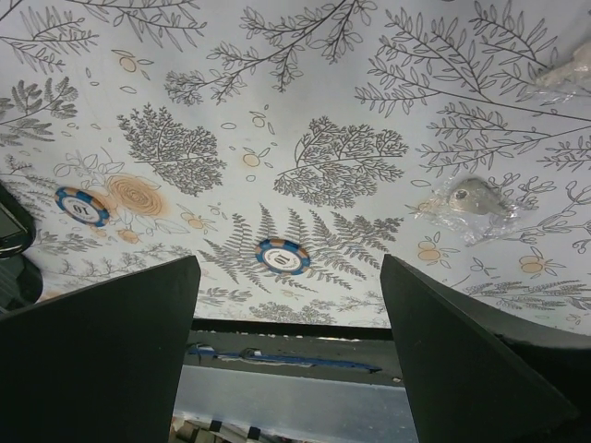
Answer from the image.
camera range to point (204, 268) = 29.9 centimetres
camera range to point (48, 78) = 18.0 centimetres
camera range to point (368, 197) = 19.5 centimetres
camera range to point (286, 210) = 21.9 centimetres
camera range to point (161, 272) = 10.7 centimetres
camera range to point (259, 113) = 16.9 centimetres
